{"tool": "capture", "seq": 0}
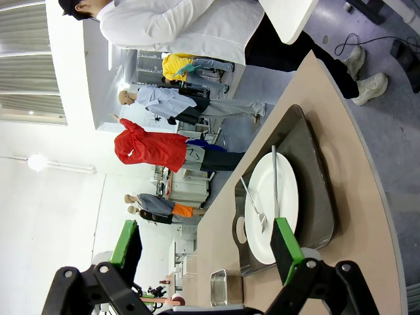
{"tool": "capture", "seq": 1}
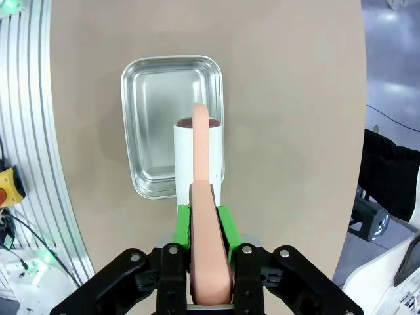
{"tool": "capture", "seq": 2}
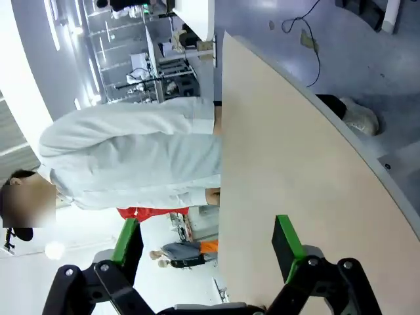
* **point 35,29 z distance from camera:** 2.28 m.
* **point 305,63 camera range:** 1.33 m.
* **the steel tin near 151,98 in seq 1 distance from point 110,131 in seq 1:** 0.08 m.
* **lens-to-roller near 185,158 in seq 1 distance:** 0.18 m.
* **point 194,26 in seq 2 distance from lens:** 0.58 m.
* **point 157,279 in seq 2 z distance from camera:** 4.68 m.
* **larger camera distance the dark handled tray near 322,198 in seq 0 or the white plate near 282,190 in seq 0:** The white plate.
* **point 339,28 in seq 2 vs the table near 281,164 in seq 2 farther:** Point 339,28 in seq 2.
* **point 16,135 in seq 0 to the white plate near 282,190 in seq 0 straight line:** 6.02 m.
